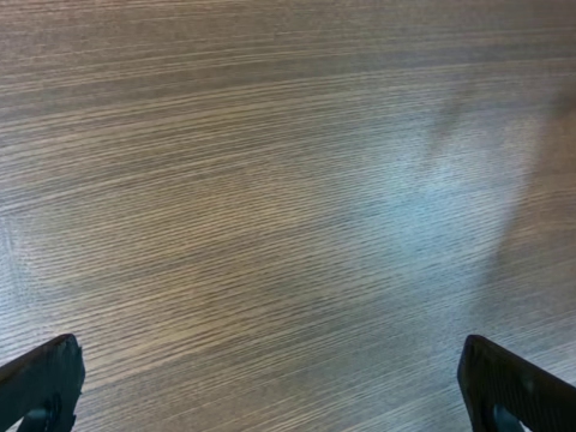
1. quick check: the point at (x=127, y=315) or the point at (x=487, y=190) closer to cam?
The point at (x=127, y=315) sits closer.
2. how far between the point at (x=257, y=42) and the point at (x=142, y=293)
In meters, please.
0.17 m
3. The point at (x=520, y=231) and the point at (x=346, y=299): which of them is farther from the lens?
It would be the point at (x=520, y=231).
